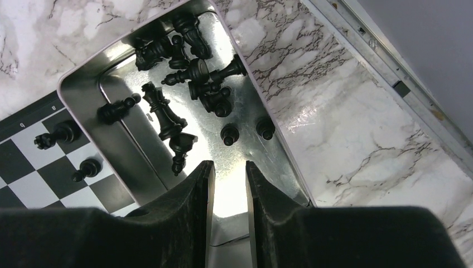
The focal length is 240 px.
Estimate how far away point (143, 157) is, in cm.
21.3
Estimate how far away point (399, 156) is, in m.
0.215
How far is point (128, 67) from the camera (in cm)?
19.3
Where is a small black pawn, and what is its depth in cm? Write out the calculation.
Pixel: (91, 167)
Edges: (75, 182), (97, 160)
Size in the image = sqrt((97 - 75)^2 + (182 - 160)^2) = 31 px
Real size: about 2.4 cm
Depth = focal length * real size / size in the image = 240 * 2.4 / 31 = 18.6 cm
